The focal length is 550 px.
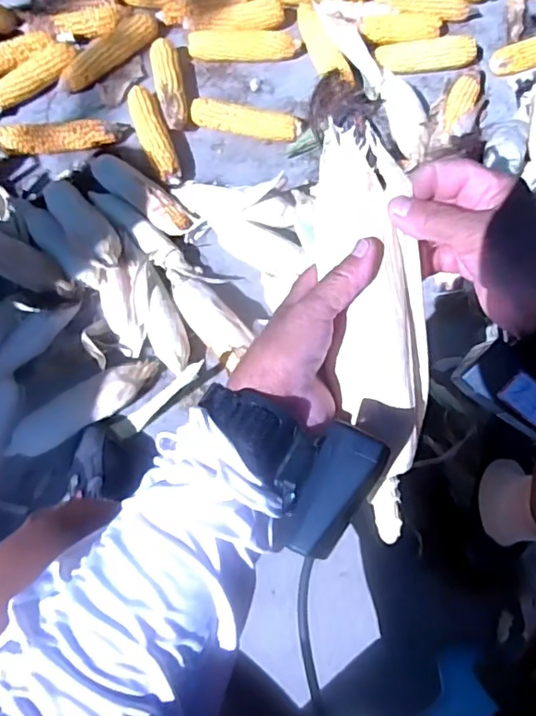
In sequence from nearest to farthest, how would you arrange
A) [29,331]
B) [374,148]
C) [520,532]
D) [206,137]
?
[374,148] < [520,532] < [29,331] < [206,137]

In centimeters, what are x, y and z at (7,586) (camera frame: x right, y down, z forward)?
(-14.8, 13.0, 32.3)

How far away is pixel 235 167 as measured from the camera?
950 millimetres

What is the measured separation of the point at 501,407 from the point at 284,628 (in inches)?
21.91

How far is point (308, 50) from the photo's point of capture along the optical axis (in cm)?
97.9

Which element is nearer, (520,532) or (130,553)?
(130,553)

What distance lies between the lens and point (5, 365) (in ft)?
2.67

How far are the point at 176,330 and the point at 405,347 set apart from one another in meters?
0.52

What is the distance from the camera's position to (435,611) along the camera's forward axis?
0.70 metres

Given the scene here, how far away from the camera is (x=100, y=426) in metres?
0.78

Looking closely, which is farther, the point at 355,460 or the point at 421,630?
the point at 421,630

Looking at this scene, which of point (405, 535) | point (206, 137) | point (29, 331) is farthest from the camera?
point (206, 137)

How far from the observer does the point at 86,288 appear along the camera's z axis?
0.84 meters

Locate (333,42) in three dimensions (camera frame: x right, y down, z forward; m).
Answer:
(0.114, -0.547, 0.936)

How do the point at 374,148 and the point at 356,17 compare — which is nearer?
the point at 374,148

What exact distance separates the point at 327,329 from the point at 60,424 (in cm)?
59.5

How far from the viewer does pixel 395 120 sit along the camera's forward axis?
2.946 ft

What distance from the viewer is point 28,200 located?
91.1 cm

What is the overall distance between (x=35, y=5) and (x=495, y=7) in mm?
861

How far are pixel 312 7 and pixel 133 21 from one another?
0.34 meters

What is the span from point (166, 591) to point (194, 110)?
33.71 inches

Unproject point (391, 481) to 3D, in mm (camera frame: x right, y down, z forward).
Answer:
(78, 78, 347)

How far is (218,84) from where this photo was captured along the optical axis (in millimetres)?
988
